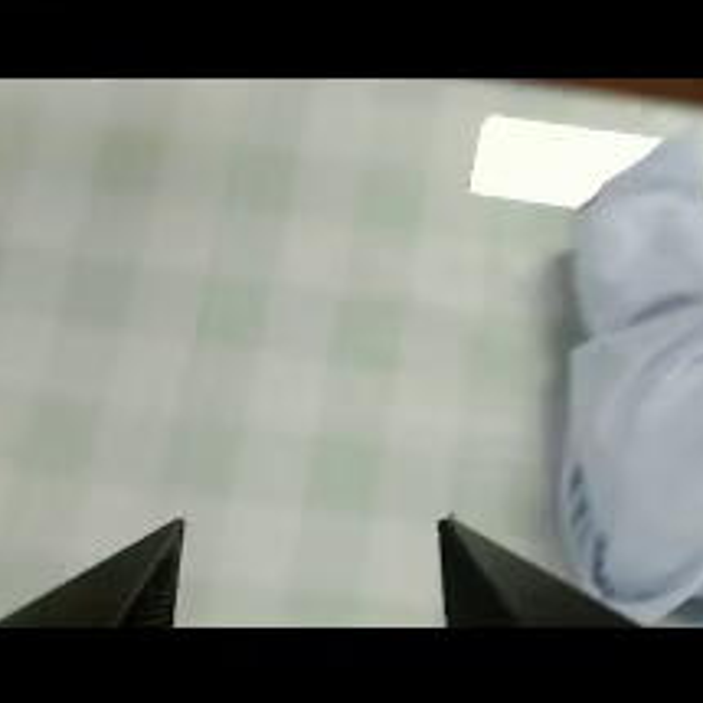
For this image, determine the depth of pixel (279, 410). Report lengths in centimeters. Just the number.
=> 40
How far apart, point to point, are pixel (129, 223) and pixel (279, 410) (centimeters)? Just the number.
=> 14
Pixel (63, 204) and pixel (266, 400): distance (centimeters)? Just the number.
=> 16
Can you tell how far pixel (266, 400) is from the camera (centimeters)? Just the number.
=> 40
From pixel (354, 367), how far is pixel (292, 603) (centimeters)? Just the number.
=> 13
